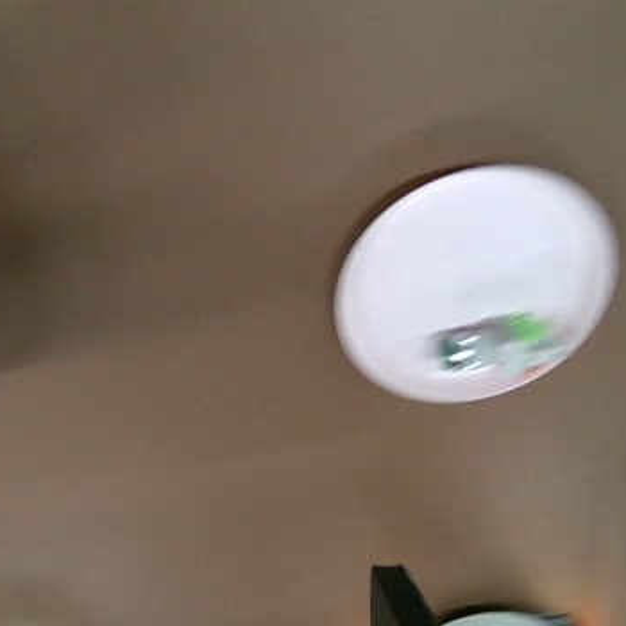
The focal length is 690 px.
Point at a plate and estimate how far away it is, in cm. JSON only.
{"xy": [478, 245], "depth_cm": 47.4}
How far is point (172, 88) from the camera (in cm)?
42.9
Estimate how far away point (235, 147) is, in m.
0.447
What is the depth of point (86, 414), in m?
0.568
